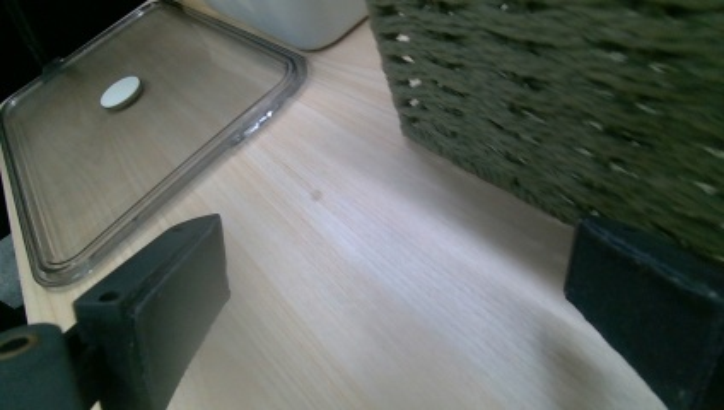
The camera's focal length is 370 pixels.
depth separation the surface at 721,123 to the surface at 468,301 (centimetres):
5.5
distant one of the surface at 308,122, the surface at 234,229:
surface at 308,122
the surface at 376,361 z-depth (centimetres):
13.0
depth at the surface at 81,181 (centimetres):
25.1
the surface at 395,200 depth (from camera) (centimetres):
16.5
